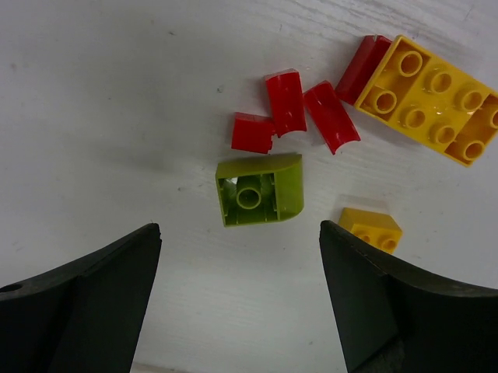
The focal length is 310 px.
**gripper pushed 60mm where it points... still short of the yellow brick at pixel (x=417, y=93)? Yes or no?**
No

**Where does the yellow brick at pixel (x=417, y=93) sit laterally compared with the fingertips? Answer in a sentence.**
The horizontal offset in the image from the tool tip to the yellow brick at pixel (x=417, y=93) is 74mm to the right.

